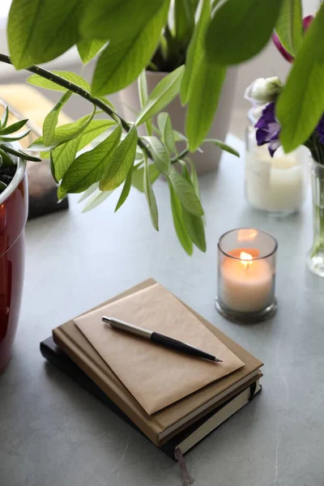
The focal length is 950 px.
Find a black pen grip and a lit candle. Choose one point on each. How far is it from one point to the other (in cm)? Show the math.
Black pen grip: at (180, 346), depth ≈ 95.0 cm
Lit candle: at (246, 281), depth ≈ 104.6 cm
Gap in the image plane ≈ 9.7 cm
Depth gap = 104.6 − 95.0 = 9.6 cm
Total distance = √(gap in the image plane² + depth gap²) = √(9.7² + 9.6²) = 13.6 cm
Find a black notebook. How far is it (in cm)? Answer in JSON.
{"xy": [178, 439], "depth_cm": 88.5}
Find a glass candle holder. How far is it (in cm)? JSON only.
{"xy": [274, 176], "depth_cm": 124.7}
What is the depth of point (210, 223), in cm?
124.8
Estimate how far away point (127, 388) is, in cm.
91.2
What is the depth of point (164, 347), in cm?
95.7
